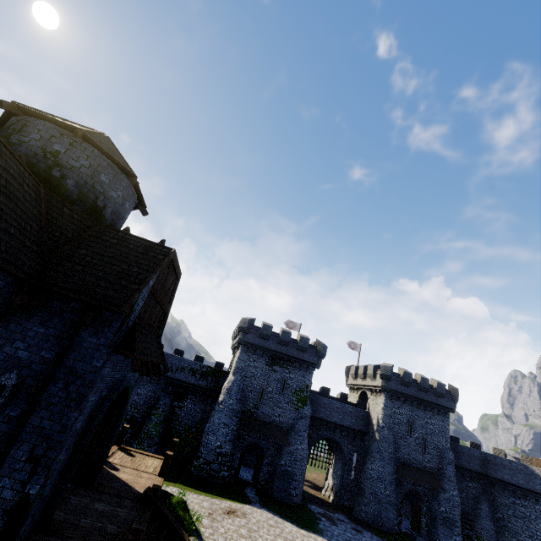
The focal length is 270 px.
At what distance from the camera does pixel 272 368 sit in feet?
110

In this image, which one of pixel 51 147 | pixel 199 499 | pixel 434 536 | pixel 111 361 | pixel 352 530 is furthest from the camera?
pixel 434 536

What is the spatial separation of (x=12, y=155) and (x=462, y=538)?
53.8 m

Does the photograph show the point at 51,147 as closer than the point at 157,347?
Yes

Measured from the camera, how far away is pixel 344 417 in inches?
1417

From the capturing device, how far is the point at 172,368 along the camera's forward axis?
110 ft

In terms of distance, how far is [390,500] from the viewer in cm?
3030

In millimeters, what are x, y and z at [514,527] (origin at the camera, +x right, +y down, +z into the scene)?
(28723, 30316, 31859)

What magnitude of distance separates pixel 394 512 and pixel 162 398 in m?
29.1

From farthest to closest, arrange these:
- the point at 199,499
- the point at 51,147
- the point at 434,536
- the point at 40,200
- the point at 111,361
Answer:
the point at 434,536 → the point at 199,499 → the point at 51,147 → the point at 40,200 → the point at 111,361

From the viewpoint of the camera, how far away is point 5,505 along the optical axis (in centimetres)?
629

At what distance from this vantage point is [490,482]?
3488 centimetres

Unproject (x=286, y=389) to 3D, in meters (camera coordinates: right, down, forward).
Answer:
(1.91, 14.49, 33.00)

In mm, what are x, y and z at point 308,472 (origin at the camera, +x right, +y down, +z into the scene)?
(6610, 35574, 47531)

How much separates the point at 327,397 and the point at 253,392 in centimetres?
1377

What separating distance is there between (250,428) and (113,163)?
95.4 ft

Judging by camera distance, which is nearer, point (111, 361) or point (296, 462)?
point (111, 361)

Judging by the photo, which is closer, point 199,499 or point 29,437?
point 29,437

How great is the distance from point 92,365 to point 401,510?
39.4 m

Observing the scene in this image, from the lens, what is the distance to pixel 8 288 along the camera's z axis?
7465 mm

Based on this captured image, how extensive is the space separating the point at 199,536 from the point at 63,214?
14.5 m

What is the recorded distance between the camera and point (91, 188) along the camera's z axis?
10.8 m

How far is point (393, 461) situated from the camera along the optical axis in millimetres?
32188
